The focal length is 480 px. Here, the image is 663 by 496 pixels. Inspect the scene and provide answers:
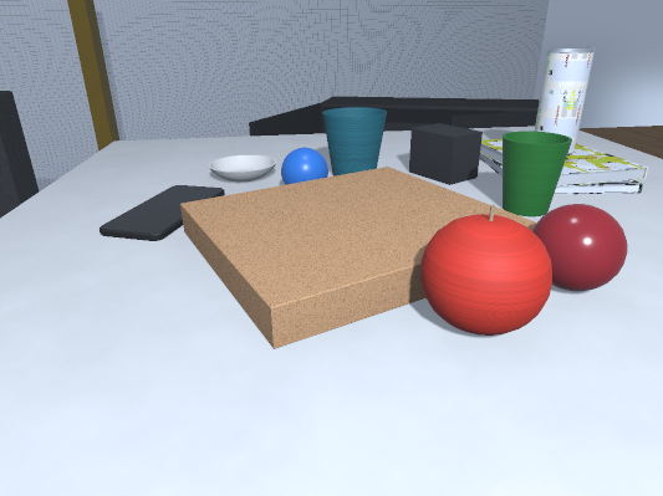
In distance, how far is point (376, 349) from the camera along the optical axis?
31.4cm

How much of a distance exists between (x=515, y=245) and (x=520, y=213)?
25.6 centimetres

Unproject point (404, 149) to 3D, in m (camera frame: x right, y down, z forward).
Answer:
(0.123, -0.165, 0.810)

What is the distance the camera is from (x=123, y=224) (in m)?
0.495

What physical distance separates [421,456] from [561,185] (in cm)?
45.3

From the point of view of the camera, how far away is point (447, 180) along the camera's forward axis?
0.630 meters

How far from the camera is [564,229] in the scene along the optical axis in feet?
1.149

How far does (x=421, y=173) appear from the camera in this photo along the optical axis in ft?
2.187

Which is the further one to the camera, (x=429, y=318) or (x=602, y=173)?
(x=602, y=173)

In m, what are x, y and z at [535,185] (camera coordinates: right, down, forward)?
(0.212, -0.065, 0.505)

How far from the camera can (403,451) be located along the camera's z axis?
0.239 metres

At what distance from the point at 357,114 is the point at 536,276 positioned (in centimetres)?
45.2

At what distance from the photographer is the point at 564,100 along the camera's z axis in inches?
24.15

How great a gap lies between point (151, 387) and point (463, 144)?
483mm

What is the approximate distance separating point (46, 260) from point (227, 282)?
0.617 ft

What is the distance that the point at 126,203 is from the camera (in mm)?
580

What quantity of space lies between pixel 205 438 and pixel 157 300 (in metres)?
0.155

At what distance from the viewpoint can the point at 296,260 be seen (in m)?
0.360

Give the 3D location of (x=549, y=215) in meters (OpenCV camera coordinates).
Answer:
(0.164, -0.025, 0.368)
